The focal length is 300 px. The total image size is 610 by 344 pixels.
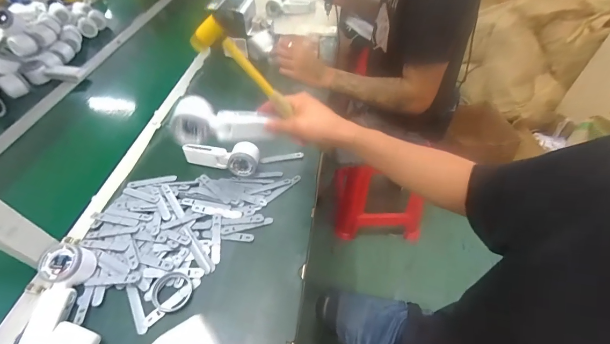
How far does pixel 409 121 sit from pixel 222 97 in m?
0.595

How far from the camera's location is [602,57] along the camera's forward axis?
1.142 m

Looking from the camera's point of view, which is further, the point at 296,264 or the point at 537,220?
the point at 296,264

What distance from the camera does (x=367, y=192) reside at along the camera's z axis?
1.213 m

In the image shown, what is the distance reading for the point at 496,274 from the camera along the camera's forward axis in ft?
1.280

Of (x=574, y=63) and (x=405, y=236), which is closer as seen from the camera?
(x=405, y=236)

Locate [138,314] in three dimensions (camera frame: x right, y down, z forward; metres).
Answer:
(-0.252, 0.216, 0.454)

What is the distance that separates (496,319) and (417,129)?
2.209ft

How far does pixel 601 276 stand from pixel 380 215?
93.9 centimetres

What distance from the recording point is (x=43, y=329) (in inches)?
16.27

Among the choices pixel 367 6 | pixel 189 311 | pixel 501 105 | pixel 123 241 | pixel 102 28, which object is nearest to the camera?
pixel 189 311

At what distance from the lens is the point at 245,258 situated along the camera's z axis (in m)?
0.512

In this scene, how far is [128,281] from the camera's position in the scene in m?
0.467

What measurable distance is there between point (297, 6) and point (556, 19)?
141.5cm

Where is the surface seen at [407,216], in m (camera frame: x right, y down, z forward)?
(0.427, 0.186, 1.245)

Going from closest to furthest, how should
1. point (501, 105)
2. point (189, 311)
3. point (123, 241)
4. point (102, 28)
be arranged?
point (189, 311)
point (123, 241)
point (102, 28)
point (501, 105)

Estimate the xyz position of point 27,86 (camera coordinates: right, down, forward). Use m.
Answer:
(-0.793, -0.245, 0.858)

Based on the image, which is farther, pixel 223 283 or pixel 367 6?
pixel 367 6

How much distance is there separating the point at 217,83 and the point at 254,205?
1.610 feet

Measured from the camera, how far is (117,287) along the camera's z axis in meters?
0.474

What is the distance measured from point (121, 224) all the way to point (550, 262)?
25.38 inches

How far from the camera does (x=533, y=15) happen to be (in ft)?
5.230

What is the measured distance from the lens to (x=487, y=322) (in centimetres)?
39.7
